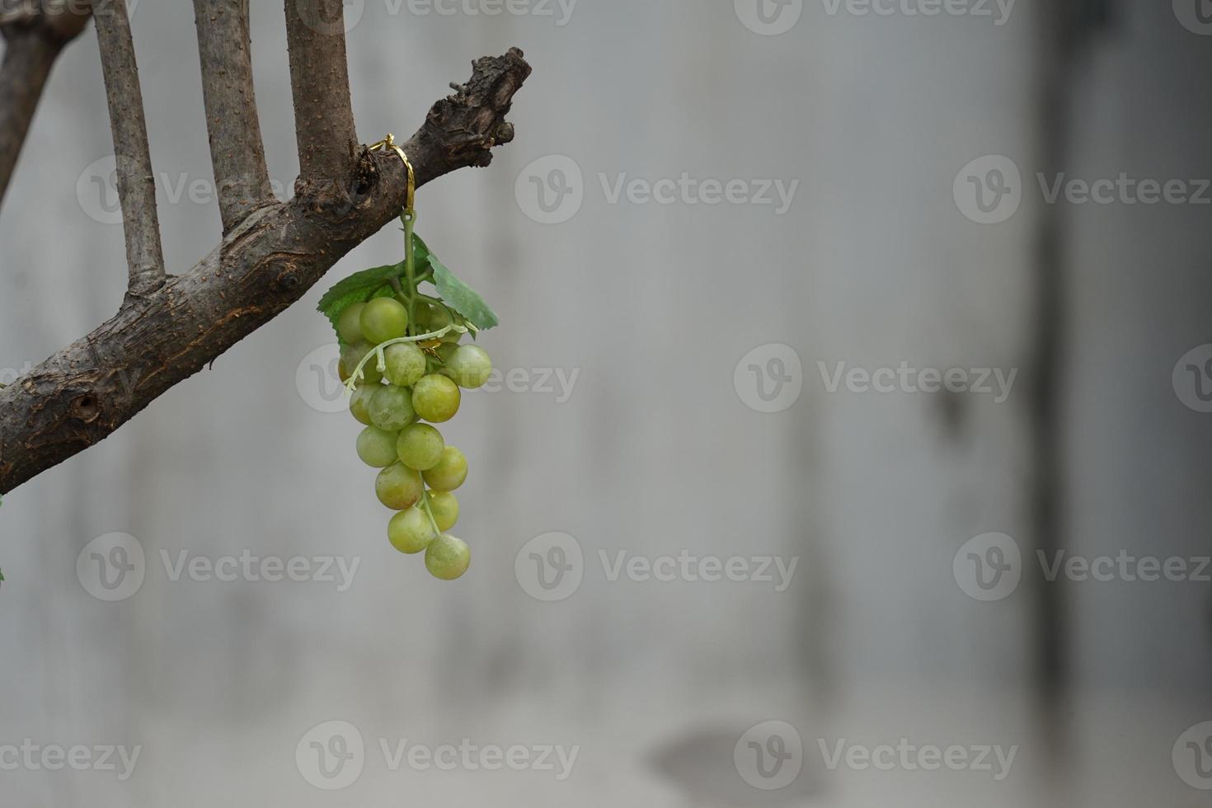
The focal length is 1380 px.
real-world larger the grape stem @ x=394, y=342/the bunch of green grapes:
bunch of green grapes
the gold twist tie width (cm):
0.4
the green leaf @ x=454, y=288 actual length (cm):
6.3
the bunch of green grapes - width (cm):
7.0
